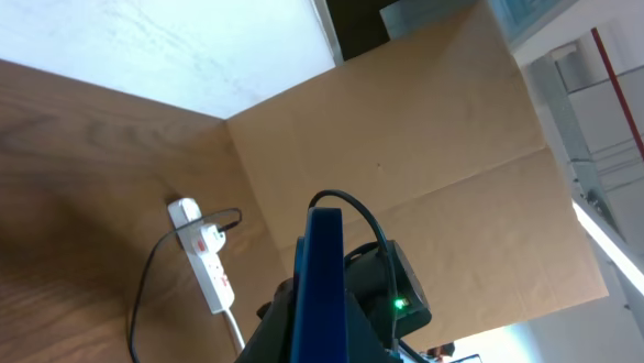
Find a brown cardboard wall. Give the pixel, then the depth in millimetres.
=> <426, 131>, 917 millimeters
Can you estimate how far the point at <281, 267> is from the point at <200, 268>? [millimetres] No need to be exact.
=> 430 millimeters
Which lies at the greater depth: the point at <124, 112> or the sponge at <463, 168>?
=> I don't see a sponge.
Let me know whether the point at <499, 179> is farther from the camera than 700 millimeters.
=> yes
